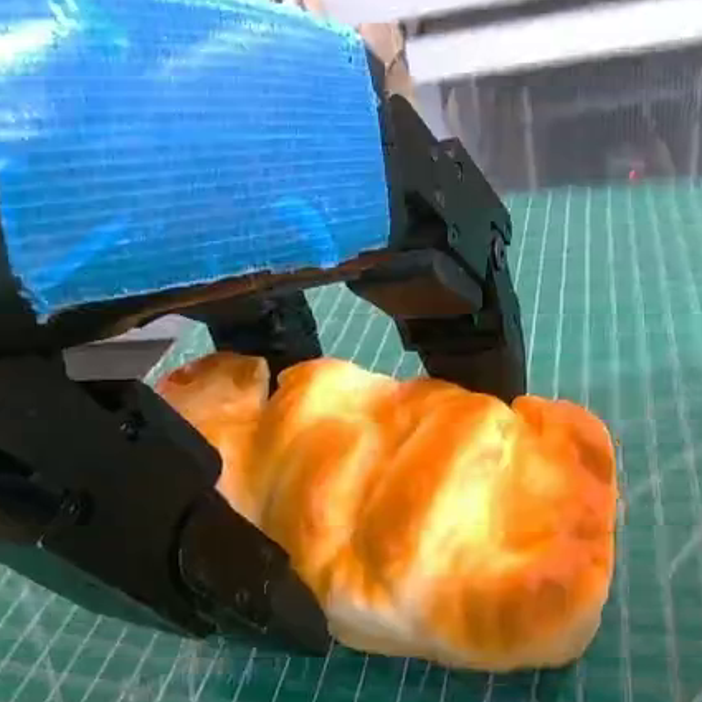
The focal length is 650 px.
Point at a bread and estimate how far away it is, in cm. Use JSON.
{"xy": [426, 522], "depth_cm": 12.2}
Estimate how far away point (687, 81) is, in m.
1.002
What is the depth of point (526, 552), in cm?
12.4
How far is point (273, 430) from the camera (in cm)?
13.6
